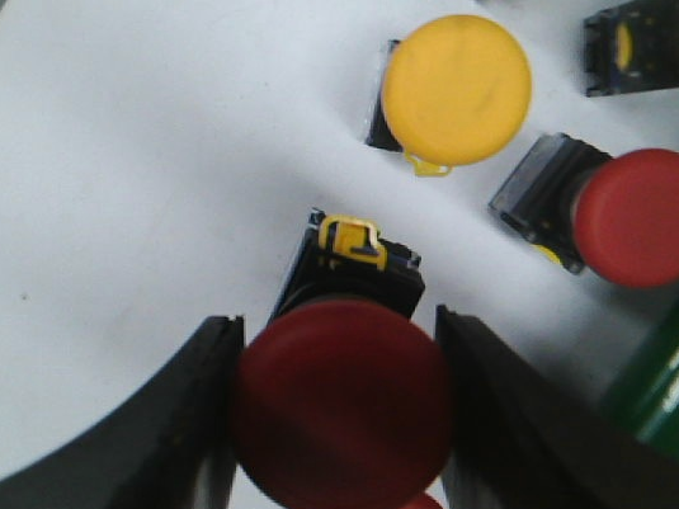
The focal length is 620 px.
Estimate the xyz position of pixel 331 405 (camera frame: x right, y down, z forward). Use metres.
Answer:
(-0.001, 0.024, 0.102)

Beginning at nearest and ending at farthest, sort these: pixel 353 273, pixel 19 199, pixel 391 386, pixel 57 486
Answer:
pixel 57 486 < pixel 391 386 < pixel 353 273 < pixel 19 199

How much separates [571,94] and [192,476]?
201 mm

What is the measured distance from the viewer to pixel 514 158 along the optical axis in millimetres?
234

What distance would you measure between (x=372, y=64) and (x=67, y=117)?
0.112m

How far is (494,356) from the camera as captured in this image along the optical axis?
10.4 cm

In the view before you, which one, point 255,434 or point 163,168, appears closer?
point 255,434

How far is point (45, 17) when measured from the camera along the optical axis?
214 mm

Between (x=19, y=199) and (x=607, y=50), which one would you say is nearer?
(x=607, y=50)

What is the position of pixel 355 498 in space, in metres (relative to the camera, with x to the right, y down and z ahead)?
(0.003, 0.039, 0.104)

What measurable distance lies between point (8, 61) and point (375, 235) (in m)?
0.158

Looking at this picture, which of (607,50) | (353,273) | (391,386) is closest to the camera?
(391,386)

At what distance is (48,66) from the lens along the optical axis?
0.218 metres

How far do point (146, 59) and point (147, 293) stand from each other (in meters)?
0.087

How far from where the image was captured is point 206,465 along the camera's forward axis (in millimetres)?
93

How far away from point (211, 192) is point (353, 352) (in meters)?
0.144

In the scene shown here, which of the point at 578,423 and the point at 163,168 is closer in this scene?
the point at 578,423

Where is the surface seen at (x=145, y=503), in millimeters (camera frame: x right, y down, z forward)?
(-20, 25, 66)

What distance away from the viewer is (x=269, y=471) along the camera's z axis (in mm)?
103

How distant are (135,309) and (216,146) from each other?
0.227 feet

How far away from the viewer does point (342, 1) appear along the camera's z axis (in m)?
0.219

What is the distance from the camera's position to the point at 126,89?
0.221 m

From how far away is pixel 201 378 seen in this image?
0.095 metres
